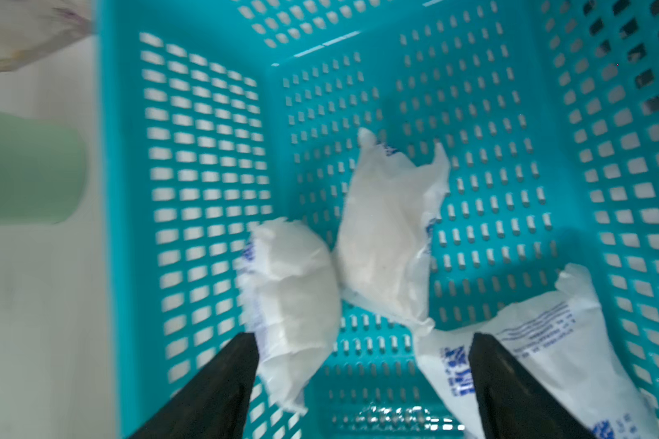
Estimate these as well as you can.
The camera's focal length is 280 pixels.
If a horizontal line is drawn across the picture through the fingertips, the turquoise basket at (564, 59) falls above it.
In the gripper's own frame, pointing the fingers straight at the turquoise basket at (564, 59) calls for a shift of 116 mm to the right and 79 mm up.
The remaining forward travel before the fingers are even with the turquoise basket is 111 mm.
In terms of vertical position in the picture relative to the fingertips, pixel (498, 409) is further down.
